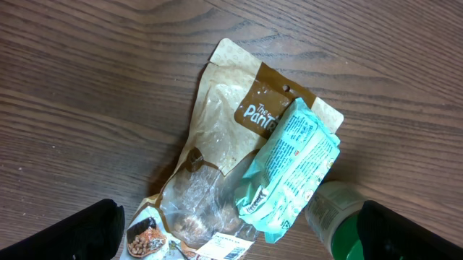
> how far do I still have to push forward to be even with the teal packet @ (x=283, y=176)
10.3 centimetres
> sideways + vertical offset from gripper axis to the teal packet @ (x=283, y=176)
4.8 centimetres to the right, 6.0 centimetres down
